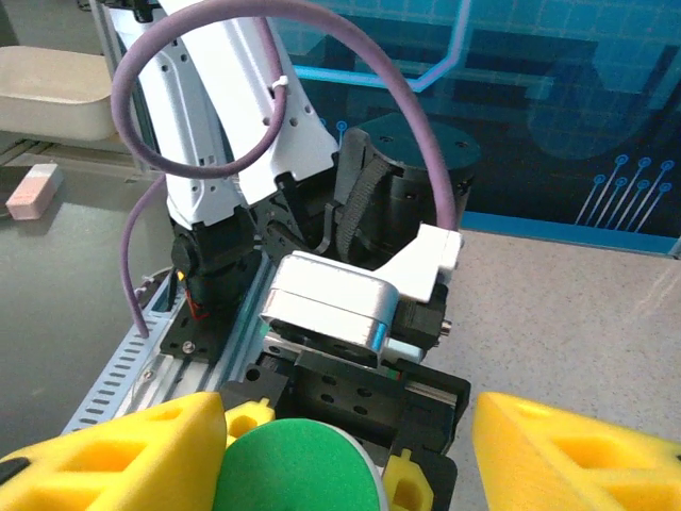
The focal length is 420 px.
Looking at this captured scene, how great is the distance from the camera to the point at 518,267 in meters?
0.65

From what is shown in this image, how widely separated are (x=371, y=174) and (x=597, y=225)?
0.73 m

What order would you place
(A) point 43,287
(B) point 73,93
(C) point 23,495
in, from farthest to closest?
(B) point 73,93 → (A) point 43,287 → (C) point 23,495

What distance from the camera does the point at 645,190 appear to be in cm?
70.9

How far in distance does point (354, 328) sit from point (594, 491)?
0.261 ft

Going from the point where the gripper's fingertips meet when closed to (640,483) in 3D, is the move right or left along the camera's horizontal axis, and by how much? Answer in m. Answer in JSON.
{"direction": "right", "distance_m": 0.040}

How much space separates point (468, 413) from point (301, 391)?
32.8 cm

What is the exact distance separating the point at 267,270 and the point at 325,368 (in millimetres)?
428

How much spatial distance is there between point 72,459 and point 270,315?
0.07 m

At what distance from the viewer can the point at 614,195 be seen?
72.4 centimetres

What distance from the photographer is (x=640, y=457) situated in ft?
0.21

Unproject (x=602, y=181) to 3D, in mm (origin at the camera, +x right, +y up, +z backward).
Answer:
(447, 134, -708)

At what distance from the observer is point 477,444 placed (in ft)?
0.30

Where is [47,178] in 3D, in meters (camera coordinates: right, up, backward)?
(-0.488, 0.135, -0.683)

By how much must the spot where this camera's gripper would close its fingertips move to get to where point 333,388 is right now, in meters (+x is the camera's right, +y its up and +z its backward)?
(-0.005, -0.022, -0.090)

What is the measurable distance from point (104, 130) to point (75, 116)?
0.05 m

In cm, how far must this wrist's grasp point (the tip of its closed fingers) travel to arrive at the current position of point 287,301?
5.0

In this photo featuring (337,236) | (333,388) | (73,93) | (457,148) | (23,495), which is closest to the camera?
(23,495)

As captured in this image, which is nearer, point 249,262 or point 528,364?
point 528,364

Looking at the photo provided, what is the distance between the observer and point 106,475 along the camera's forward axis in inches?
2.37

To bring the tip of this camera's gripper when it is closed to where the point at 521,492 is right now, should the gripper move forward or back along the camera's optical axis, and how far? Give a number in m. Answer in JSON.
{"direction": "back", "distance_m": 0.023}

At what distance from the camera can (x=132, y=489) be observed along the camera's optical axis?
0.188ft

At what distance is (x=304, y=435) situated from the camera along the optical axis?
93mm

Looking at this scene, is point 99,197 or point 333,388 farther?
point 99,197

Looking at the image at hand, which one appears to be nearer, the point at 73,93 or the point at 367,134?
the point at 367,134

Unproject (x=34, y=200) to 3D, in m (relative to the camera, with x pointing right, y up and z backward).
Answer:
(-0.477, 0.092, -0.639)

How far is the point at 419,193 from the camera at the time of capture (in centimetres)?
19.2
